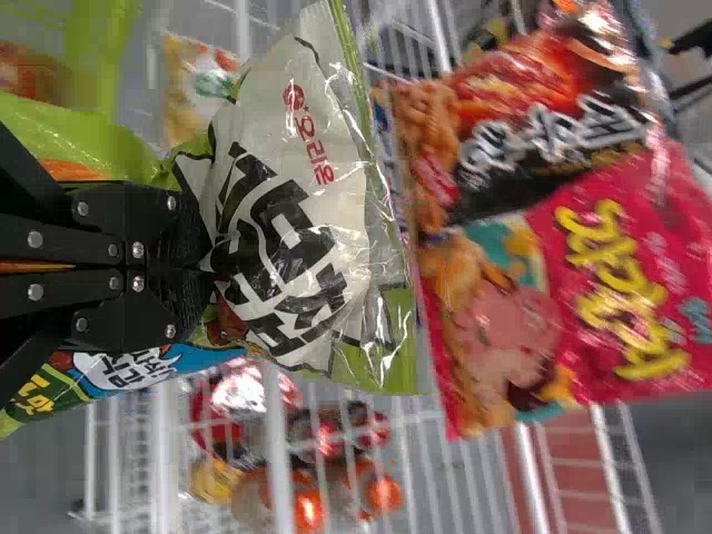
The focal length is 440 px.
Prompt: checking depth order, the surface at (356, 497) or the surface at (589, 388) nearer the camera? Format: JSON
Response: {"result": "surface at (589, 388)"}

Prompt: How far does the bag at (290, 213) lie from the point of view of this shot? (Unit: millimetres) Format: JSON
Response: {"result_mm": 165}

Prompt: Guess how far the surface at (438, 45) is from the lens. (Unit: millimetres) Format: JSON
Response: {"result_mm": 509}

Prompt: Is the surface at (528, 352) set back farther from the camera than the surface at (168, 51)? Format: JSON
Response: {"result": false}

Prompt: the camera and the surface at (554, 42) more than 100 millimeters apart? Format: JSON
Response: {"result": true}

